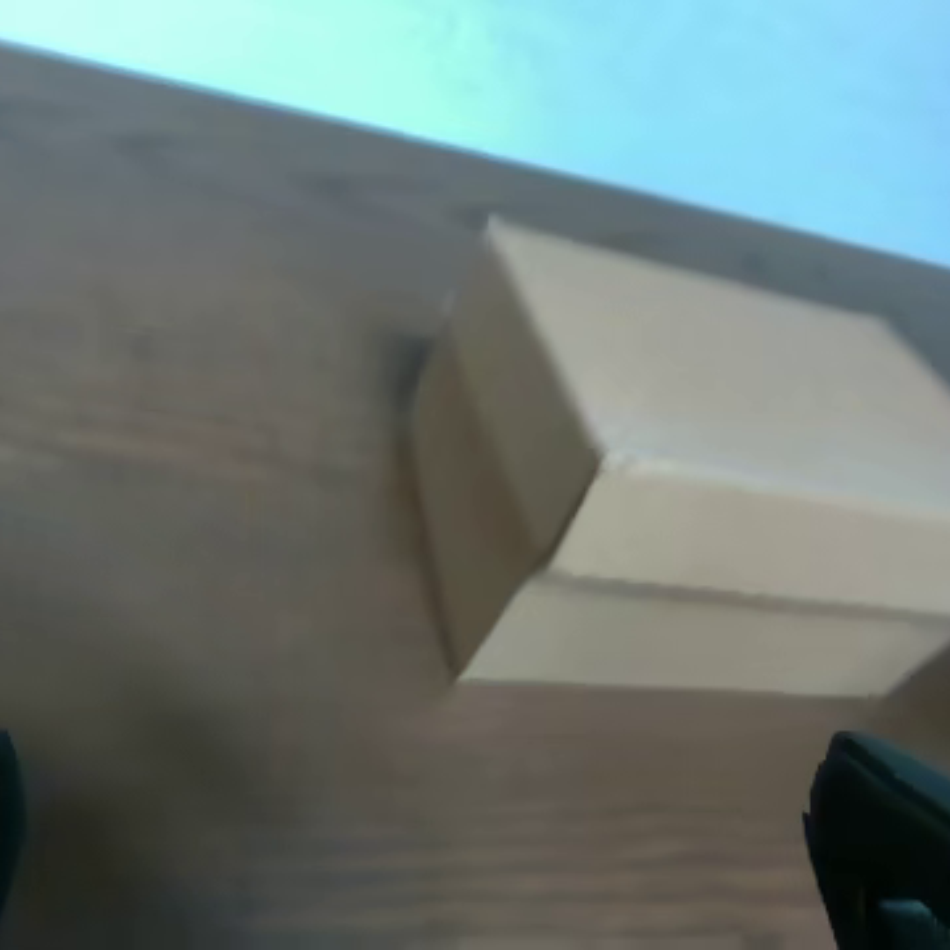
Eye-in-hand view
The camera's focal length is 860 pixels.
Q1. How far does the hand need to go straight ahead to be even with the container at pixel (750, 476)? Answer in centimeters.
A1. The container: 13.7 centimeters.

Q2. Lateral offset direction of the container relative to the TCP: left or right?
A2. Looks like right.

